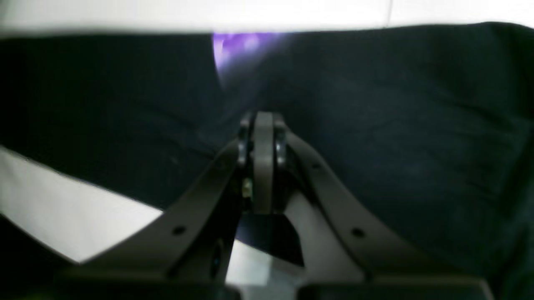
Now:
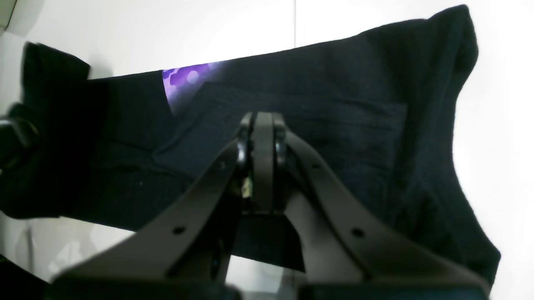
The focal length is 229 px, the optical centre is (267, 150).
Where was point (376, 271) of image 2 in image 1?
on the gripper
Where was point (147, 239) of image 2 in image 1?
on the gripper
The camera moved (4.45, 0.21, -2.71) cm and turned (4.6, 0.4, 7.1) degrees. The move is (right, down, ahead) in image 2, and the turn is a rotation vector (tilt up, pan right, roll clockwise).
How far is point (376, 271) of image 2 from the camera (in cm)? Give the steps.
Match in image 1: it moves with the camera, so can't triangulate
Depth ≈ 4.7 cm
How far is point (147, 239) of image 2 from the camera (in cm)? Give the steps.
Match in image 1: it moves with the camera, so can't triangulate
Depth ≈ 5.5 cm
